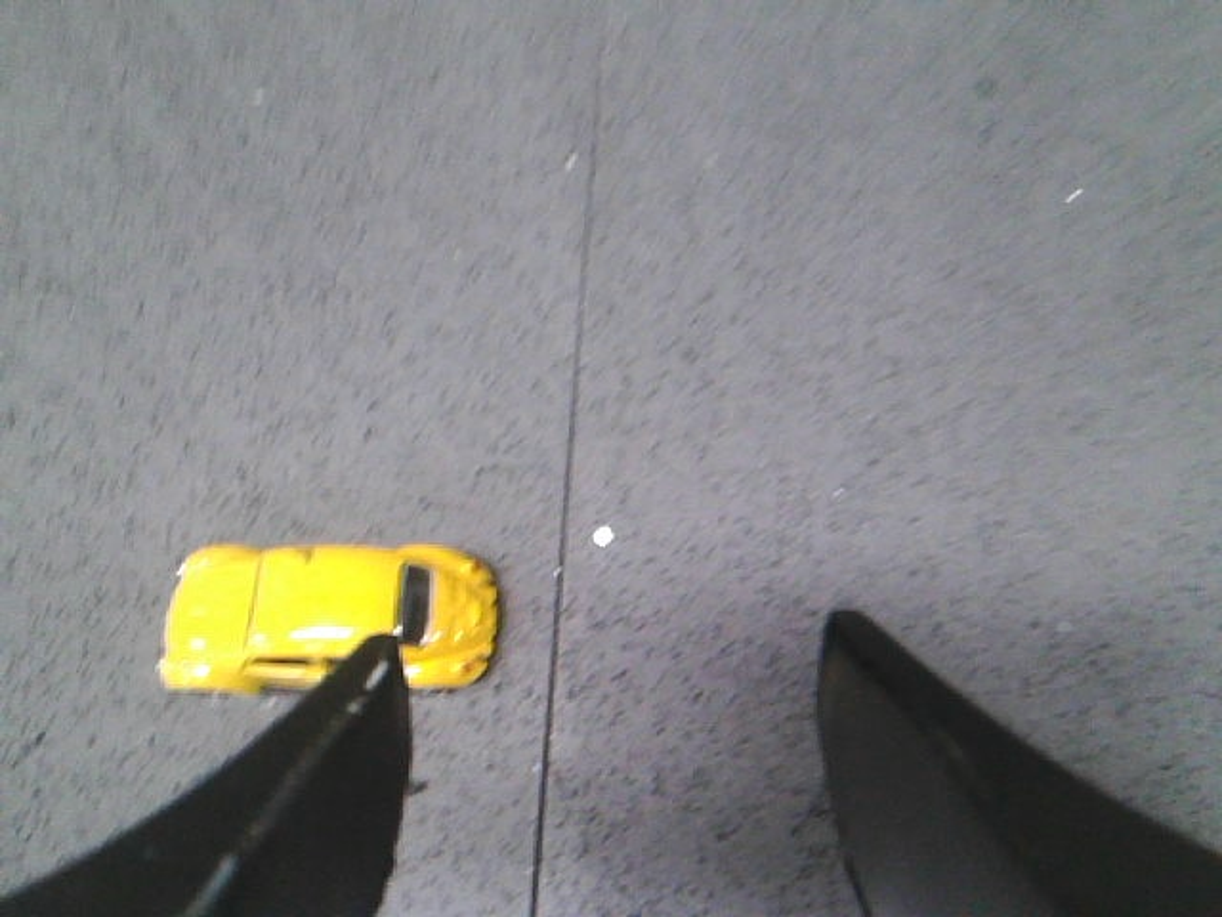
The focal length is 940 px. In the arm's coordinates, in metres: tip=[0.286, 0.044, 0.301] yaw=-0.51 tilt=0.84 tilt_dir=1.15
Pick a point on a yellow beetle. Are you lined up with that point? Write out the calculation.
Yellow beetle: pixel (260, 616)
Spot straight below the gripper: (695, 829)
Error right in the picture: about -0.128 m
Error up in the picture: about 0.060 m
Picture right, in the arm's axes = (cos(yaw), sin(yaw)) = (cos(-0.51), sin(-0.51)) = (0.873, -0.488)
Picture up, in the arm's axes = (-sin(yaw), cos(yaw)) = (0.488, 0.873)
Move = error right * picture right + error up * picture up = -0.128 * (0.873, -0.488) + 0.060 * (0.488, 0.873) = (-0.082, 0.115) m
Goal = tip + move = (0.286, 0.044) + (-0.082, 0.115) = (0.204, 0.159) m
Distance to move = sqrt((-0.082)^2 + 0.115^2) = 0.141 m
Lined up (within 0.02 m)? 0.141 >= 0.02, so no
